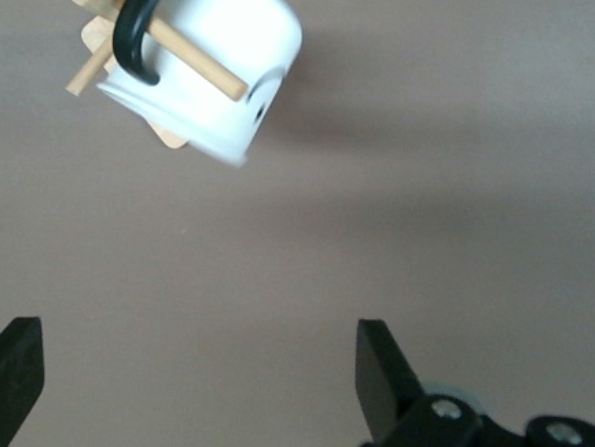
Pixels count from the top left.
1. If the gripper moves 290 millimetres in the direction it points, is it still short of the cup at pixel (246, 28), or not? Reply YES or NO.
NO
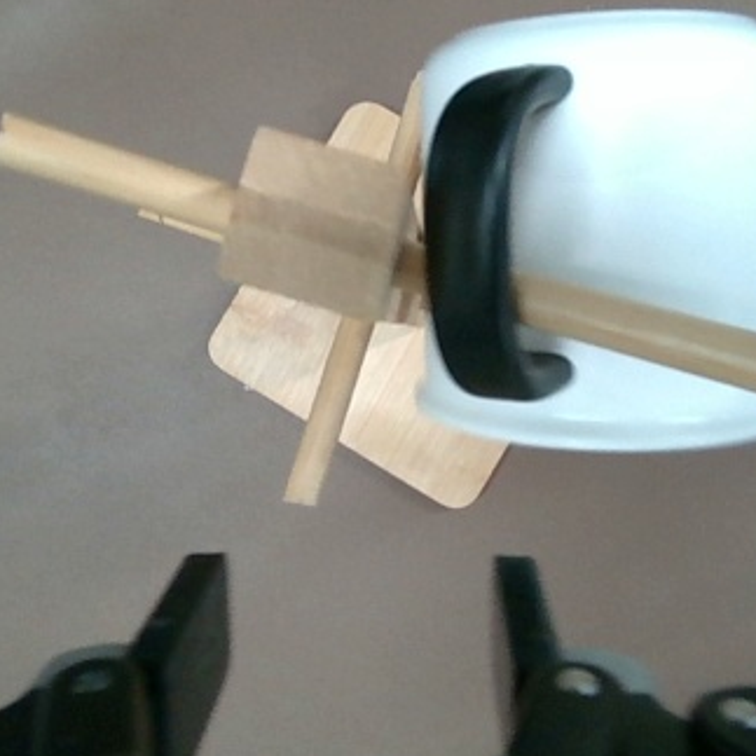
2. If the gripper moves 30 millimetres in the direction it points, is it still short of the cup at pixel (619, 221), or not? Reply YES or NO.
NO
